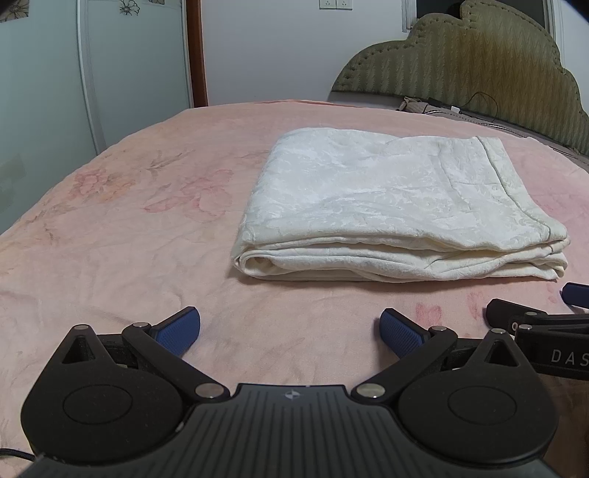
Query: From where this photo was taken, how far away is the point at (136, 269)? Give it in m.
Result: 0.161 m.
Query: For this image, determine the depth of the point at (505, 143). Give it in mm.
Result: 474 mm.
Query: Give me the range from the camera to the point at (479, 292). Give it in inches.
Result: 6.0 in.
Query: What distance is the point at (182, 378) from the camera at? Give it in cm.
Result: 6.5 cm.
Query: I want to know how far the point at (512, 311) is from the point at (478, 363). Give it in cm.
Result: 6.9 cm.
